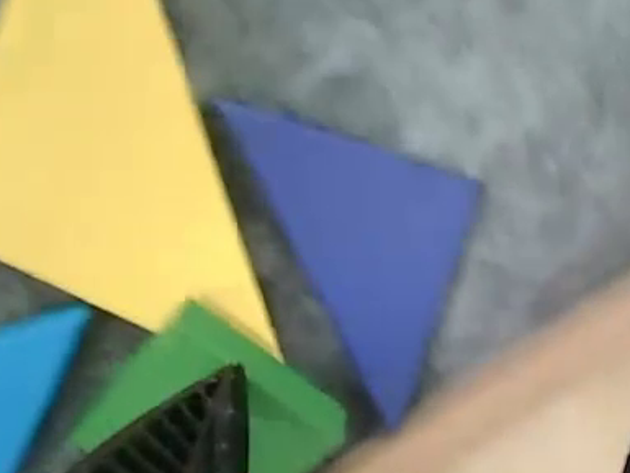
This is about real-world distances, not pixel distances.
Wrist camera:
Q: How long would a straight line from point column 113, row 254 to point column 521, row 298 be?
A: 7.8 cm.
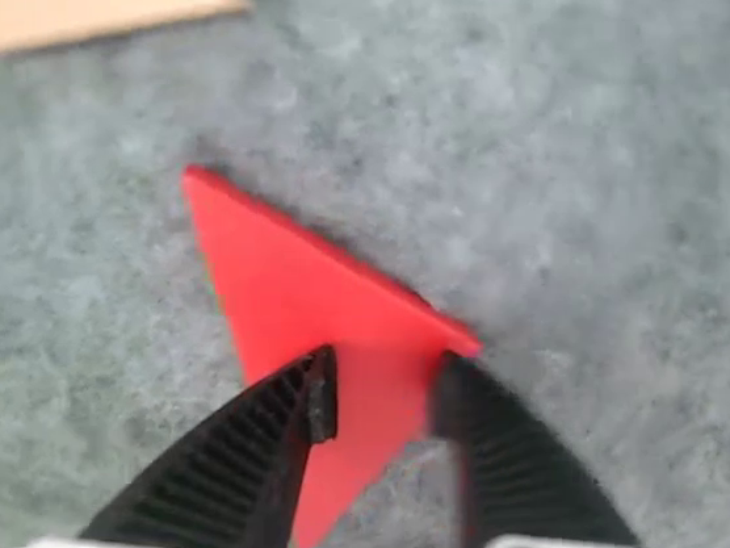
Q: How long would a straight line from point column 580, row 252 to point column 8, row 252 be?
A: 11.0 cm.
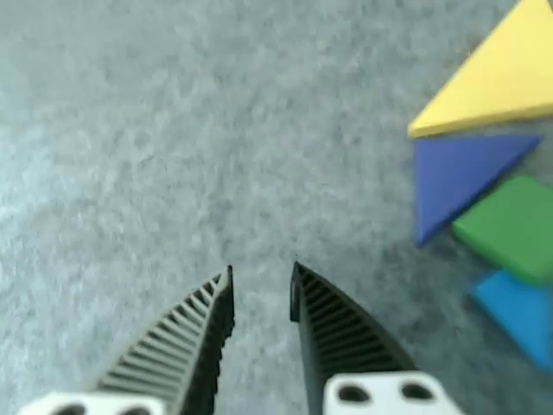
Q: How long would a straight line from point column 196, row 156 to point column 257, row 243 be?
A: 5.9 cm.
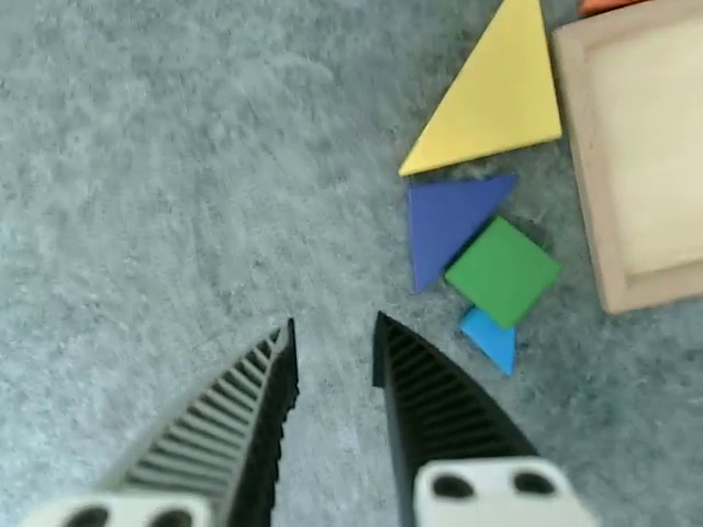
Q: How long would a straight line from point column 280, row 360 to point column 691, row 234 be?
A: 18.9 cm.
